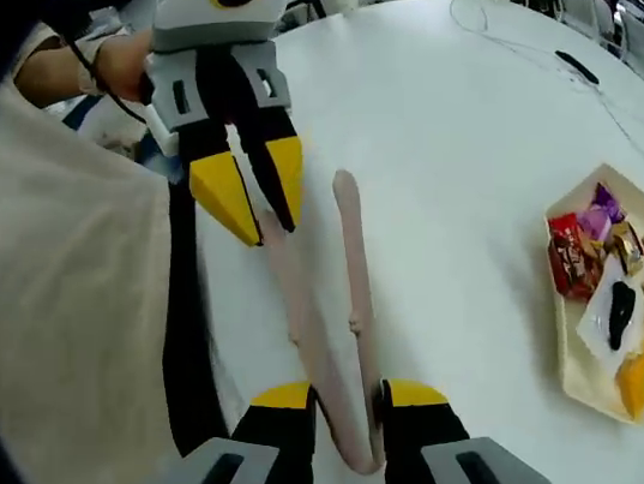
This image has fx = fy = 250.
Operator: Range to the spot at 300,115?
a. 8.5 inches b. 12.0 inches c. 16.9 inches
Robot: b. 12.0 inches
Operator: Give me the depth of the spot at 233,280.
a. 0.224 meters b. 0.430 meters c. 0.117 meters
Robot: a. 0.224 meters
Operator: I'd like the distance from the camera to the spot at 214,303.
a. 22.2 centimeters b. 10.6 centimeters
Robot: a. 22.2 centimeters
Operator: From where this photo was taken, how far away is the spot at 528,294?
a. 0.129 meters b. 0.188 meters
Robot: a. 0.129 meters
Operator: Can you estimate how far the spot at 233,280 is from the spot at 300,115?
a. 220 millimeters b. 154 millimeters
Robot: a. 220 millimeters
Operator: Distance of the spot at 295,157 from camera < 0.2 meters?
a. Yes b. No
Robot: a. Yes
